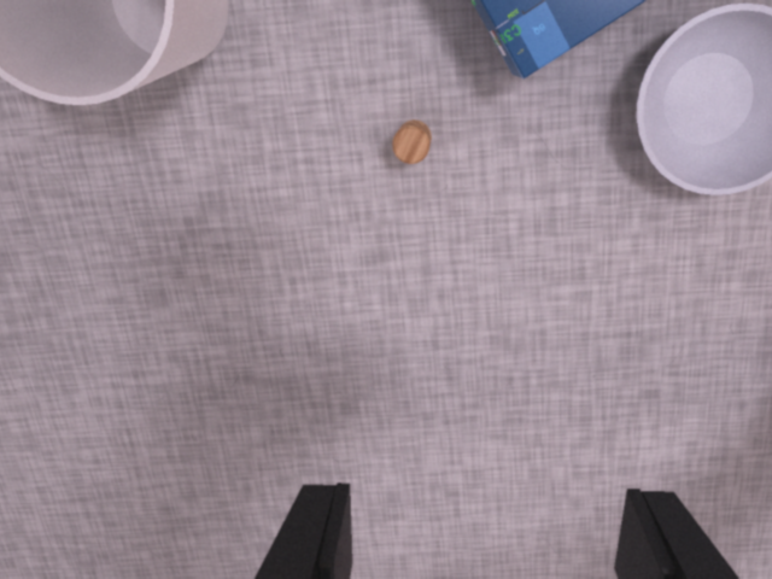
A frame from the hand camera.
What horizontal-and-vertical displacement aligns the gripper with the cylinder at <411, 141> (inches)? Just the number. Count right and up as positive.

-0.9, +1.2

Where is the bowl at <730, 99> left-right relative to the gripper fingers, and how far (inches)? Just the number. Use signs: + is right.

+5.9

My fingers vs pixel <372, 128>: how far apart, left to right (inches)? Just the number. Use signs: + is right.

-1.8

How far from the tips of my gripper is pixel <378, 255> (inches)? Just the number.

11.2

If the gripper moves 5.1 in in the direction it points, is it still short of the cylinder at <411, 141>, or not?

yes

